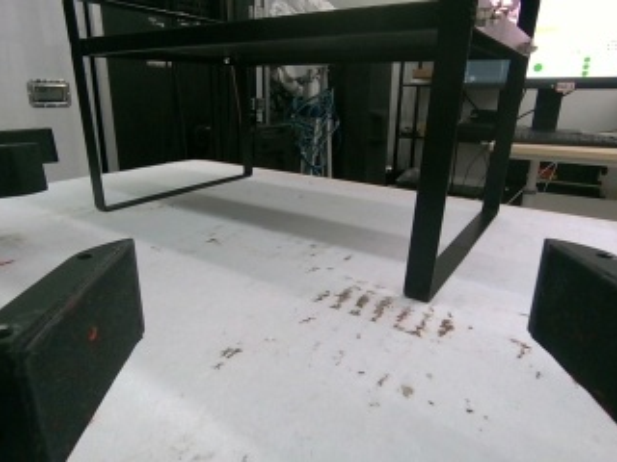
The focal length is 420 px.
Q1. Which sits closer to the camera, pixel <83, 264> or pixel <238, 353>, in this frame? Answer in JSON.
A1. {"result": "pixel <83, 264>"}

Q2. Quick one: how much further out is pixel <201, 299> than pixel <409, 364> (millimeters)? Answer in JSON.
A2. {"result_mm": 49}

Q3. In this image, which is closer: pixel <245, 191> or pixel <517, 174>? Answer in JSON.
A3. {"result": "pixel <245, 191>"}

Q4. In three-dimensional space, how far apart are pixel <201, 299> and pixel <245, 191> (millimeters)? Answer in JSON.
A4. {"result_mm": 254}

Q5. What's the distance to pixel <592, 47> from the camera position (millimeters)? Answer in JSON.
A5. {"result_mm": 1291}

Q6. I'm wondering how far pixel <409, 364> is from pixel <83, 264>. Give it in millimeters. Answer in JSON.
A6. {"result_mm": 141}

